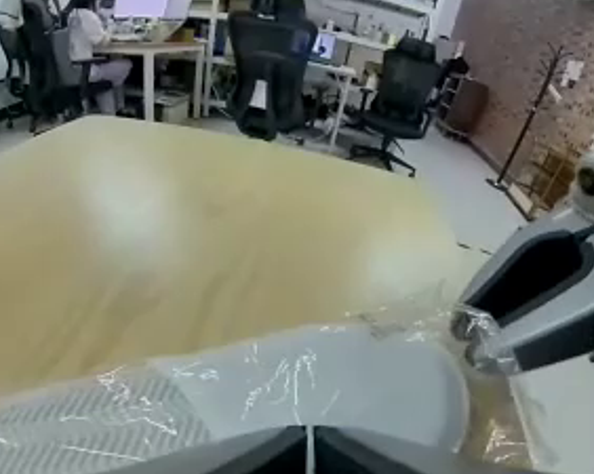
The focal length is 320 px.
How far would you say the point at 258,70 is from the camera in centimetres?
180.3

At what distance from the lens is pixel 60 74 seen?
176.8 centimetres

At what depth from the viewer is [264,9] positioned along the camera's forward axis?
155.2 centimetres

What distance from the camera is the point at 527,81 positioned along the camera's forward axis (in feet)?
12.100

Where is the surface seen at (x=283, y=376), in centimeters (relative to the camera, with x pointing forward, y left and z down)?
(13.9, 0.7, 6.4)

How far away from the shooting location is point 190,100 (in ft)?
10.515

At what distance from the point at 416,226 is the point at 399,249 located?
0.221 feet

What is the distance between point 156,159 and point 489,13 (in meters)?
7.058

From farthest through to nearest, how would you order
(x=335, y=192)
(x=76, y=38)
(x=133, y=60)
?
(x=133, y=60) → (x=76, y=38) → (x=335, y=192)

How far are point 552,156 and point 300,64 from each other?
2.953m

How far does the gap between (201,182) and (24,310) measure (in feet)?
0.747

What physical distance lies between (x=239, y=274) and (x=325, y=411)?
13.4 centimetres

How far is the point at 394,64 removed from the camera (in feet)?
8.712

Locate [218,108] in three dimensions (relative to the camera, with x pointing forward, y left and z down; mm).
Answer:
(3455, 880, -1450)

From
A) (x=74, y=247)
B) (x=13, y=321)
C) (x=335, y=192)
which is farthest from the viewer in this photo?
(x=335, y=192)

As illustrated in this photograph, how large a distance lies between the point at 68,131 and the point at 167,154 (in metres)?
0.203

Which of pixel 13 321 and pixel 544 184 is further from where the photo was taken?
pixel 544 184

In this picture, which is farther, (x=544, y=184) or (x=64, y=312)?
(x=544, y=184)

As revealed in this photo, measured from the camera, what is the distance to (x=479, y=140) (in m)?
4.906

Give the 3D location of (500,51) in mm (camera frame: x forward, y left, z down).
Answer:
(4433, -3307, -3173)

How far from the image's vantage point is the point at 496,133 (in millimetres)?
4375

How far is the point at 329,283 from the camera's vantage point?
0.820 feet

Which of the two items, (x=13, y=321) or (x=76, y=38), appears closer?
(x=13, y=321)
